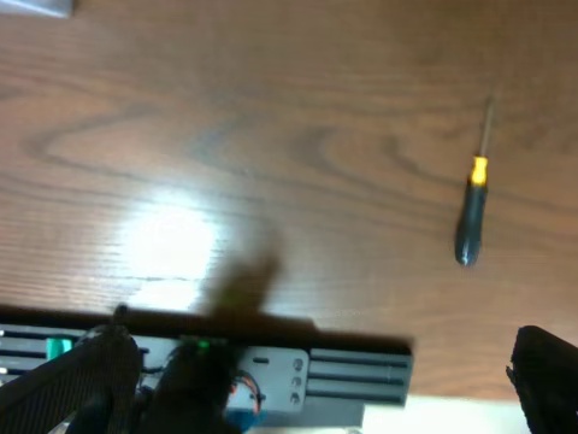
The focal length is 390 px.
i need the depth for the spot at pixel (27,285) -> 391 millimeters from the camera.
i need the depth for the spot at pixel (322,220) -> 361 millimeters from the camera.
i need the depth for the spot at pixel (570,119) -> 327 millimeters from the camera.
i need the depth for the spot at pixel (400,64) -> 325 millimeters from the camera.
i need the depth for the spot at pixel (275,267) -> 375 millimeters from the camera.
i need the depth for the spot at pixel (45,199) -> 369 millimeters from the camera.
